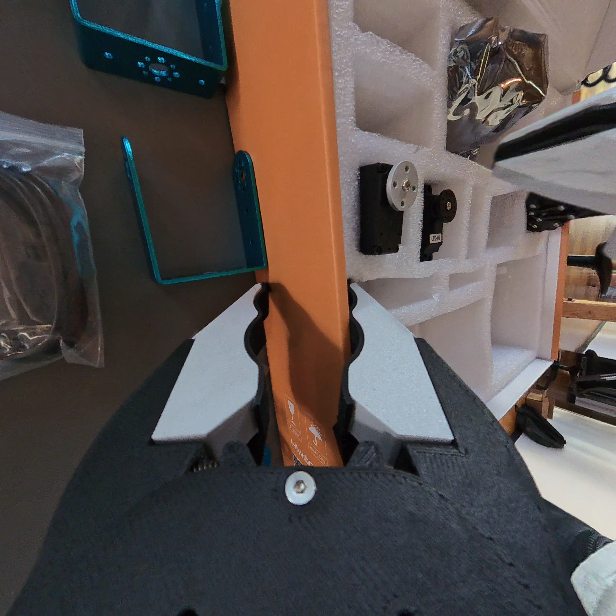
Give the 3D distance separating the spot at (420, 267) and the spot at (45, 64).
~20.1 cm

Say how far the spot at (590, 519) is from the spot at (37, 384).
~357.5 cm

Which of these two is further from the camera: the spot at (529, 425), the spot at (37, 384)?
the spot at (529, 425)

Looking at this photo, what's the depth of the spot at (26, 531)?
~11.9 cm

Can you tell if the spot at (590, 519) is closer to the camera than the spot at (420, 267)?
no

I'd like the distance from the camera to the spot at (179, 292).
~14.5 cm

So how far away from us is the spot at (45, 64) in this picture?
~10.6 cm

